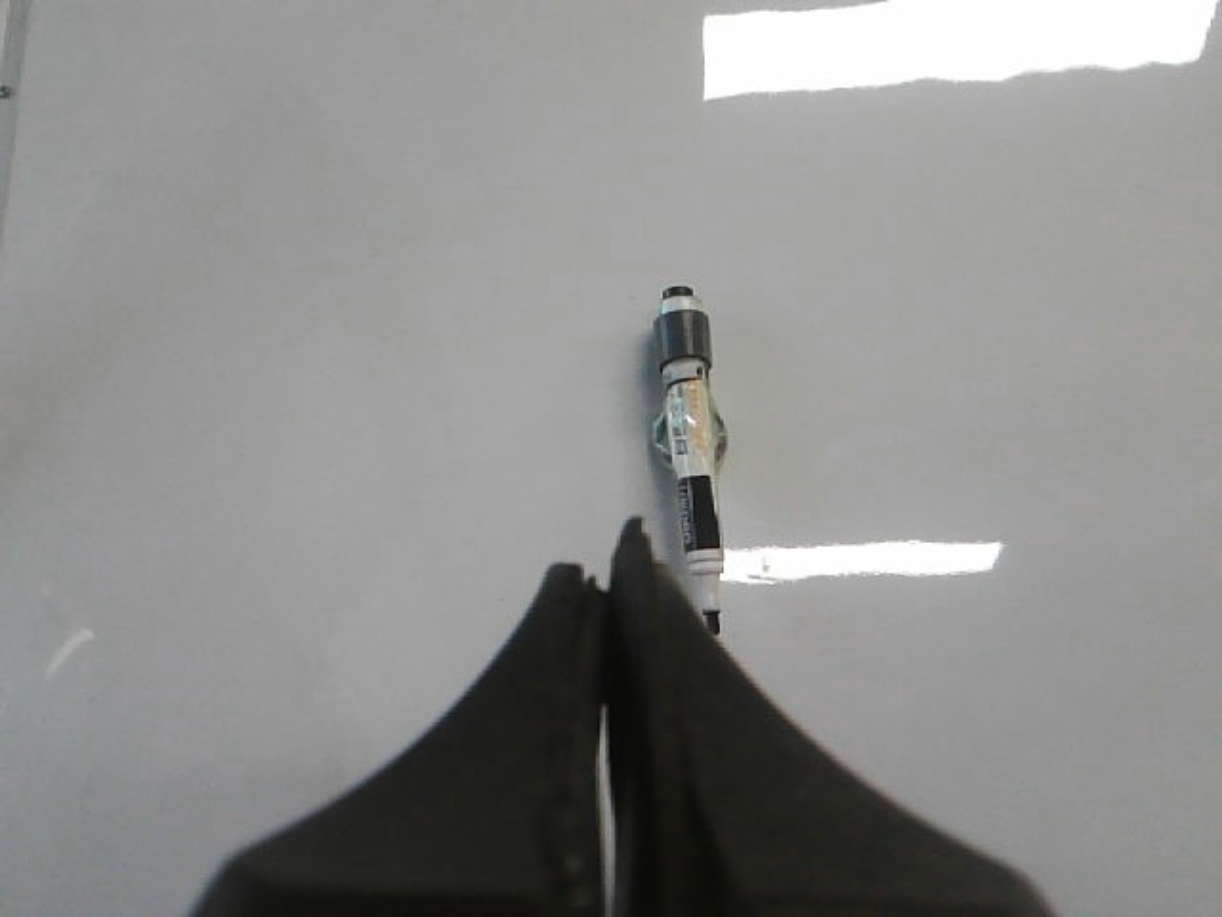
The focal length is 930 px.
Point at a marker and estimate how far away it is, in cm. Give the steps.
Pixel: (690, 430)
Opposite edges: (690, 289), (690, 574)
Size in pixels = 574 − 289 = 285 px
True size ≈ 11.4 cm
Distance from the camera = focal length × true size ÷ size in pixels = 930 × 11.4 ÷ 285 = 37.2 cm
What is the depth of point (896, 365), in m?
0.394
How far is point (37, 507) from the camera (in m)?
0.384
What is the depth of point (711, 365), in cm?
37.9
